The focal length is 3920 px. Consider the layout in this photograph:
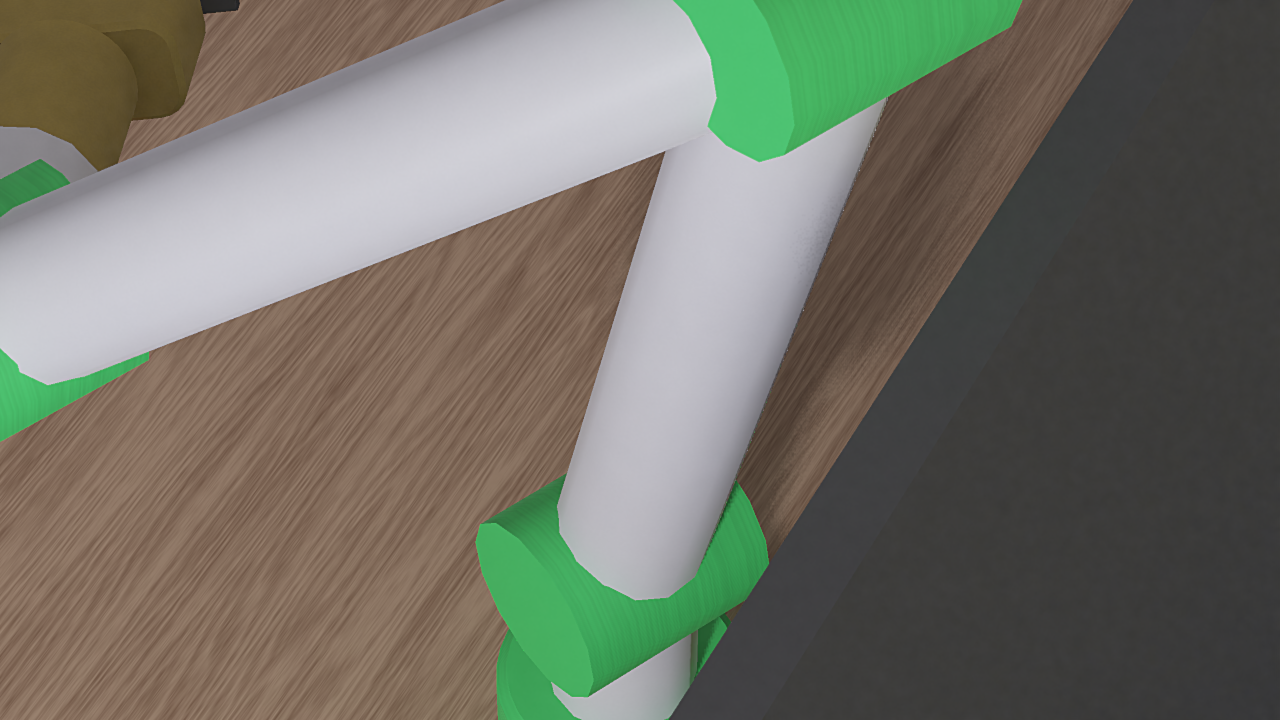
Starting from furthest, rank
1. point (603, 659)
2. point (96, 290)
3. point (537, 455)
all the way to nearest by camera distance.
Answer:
point (537, 455), point (603, 659), point (96, 290)

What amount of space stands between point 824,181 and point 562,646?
1.048ft

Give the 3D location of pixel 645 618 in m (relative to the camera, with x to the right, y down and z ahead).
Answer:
(0.002, 0.088, 1.339)

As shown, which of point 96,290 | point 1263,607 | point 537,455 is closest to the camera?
point 96,290

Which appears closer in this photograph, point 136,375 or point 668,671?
point 668,671

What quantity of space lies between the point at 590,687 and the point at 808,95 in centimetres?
39.9

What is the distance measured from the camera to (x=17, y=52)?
1.268 meters

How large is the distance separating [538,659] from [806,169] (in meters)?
0.358

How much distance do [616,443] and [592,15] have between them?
0.240 meters

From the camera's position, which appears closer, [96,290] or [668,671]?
[96,290]

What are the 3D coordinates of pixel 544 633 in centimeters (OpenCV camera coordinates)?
(-3.3, 9.5, 135.9)

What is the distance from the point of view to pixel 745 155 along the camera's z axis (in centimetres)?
103.1

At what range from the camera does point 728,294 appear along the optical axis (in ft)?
3.719

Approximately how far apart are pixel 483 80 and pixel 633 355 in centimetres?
16.7

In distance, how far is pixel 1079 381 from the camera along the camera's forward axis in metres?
1.145

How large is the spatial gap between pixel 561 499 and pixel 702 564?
5.5 centimetres

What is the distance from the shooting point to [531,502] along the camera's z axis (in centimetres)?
135.0

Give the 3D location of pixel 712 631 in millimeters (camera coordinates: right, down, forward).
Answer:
(27, 100, 1436)

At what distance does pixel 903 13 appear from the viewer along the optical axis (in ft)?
3.282

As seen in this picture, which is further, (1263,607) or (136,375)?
(1263,607)

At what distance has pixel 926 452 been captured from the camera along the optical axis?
1.006 meters

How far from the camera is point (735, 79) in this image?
1.013 m

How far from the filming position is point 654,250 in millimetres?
1145
